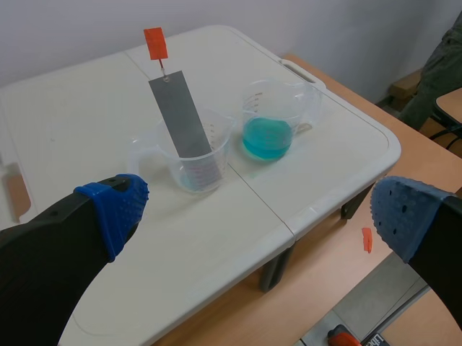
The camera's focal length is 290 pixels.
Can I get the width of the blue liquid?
0.074 m
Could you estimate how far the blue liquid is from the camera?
0.409 m
